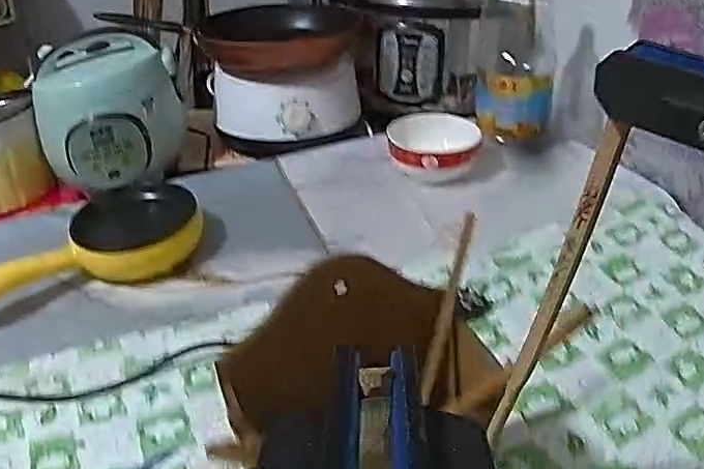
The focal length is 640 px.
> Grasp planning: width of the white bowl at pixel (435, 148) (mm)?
114 millimetres wide.
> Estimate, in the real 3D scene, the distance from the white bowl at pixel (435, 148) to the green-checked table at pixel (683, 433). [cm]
Just about 46.4 centimetres.
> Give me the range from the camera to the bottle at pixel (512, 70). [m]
Maybe 0.828 metres.
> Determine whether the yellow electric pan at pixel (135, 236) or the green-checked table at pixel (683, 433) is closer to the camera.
The green-checked table is closer.
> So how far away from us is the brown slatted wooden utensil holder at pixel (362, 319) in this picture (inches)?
The depth is 13.7 inches.
